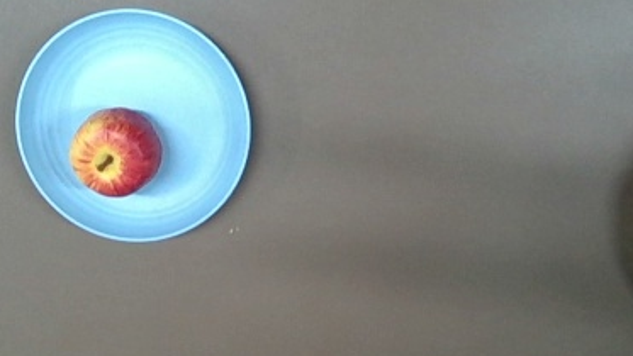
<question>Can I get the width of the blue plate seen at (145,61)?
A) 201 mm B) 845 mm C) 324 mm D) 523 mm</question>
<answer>A</answer>
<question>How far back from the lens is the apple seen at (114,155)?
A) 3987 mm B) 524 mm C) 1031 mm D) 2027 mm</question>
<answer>B</answer>
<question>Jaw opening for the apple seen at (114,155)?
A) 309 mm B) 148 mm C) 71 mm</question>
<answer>C</answer>
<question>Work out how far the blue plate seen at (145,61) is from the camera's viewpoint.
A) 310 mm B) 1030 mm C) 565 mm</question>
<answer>C</answer>
